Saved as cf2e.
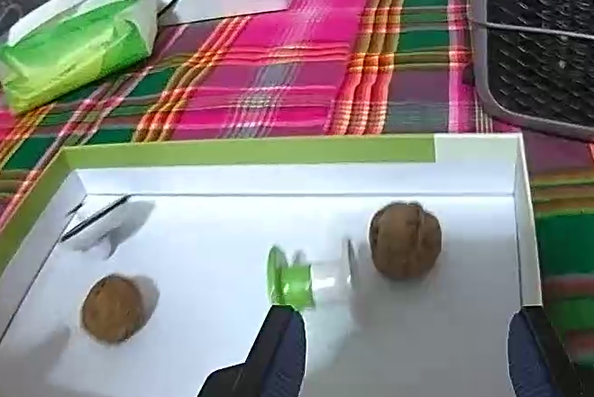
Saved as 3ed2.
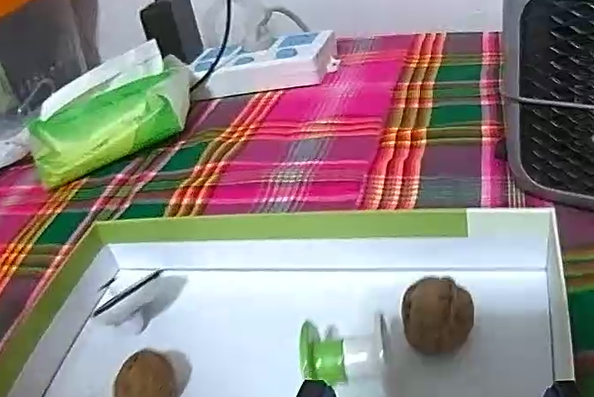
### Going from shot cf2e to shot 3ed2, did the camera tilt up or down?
up

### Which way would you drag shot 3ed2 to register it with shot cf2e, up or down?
up

